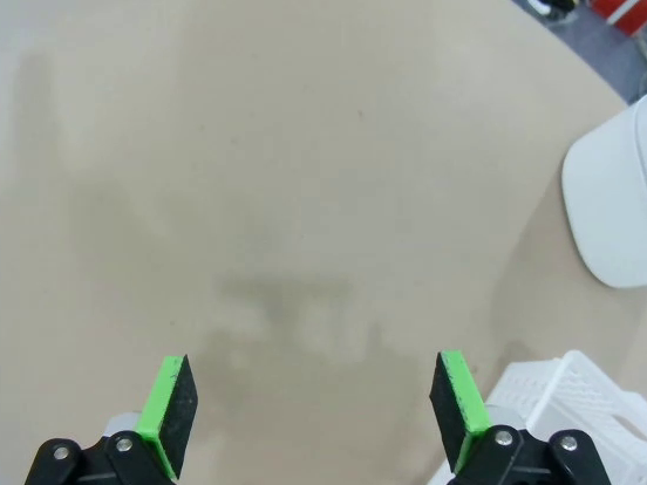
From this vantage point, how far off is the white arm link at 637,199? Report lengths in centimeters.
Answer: The camera is 21.5 centimeters from the white arm link at 637,199.
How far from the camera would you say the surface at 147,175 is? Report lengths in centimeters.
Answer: I'd say 26.5 centimeters.
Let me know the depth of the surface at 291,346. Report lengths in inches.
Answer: It's about 10.2 inches away.
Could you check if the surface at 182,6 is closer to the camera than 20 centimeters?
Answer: Nope.
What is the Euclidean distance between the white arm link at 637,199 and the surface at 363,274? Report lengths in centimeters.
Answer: Somewhere around 18.6 centimeters.
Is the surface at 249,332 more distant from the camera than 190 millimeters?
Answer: Yep.
